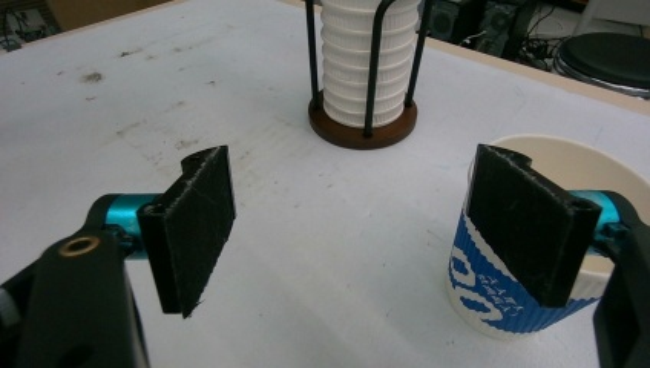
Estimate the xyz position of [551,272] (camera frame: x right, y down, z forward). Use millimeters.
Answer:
(50, 20, 73)

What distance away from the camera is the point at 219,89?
382 mm

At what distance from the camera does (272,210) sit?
0.830 feet

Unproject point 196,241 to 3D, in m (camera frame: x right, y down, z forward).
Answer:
(-0.032, 0.014, 0.083)

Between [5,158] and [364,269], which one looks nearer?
[364,269]

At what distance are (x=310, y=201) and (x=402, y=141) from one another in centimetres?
10.8

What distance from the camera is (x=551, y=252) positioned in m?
0.073

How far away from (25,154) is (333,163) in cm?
29.1

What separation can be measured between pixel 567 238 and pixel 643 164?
29.9cm

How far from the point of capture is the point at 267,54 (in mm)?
443

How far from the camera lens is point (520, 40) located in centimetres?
164.2

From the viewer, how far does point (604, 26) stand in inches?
61.51

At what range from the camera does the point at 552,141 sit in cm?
16.2

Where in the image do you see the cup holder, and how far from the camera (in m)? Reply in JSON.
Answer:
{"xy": [368, 135], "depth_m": 0.294}

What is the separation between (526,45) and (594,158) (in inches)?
77.27

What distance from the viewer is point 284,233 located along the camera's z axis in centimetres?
23.7

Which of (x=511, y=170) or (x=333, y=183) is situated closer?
(x=511, y=170)

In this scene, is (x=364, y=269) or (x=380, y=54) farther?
(x=380, y=54)
